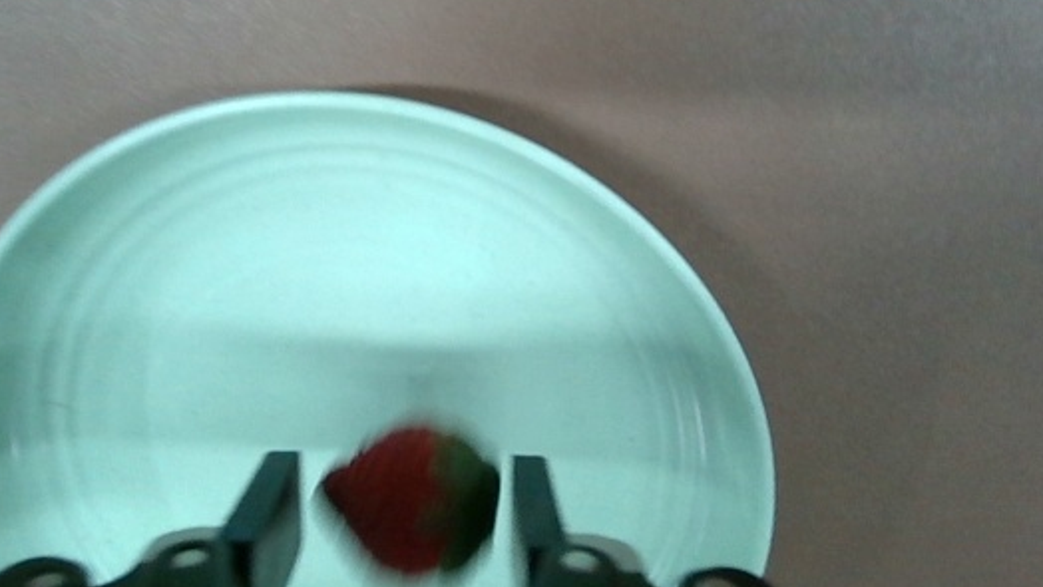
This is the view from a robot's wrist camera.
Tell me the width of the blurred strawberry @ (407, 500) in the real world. It's about 3.3cm across.
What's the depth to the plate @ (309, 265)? Depth: 18.7cm.
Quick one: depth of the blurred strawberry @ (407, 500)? I'd estimate 16.3cm.
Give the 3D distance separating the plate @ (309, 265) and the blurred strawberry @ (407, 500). Close to 6.0cm.
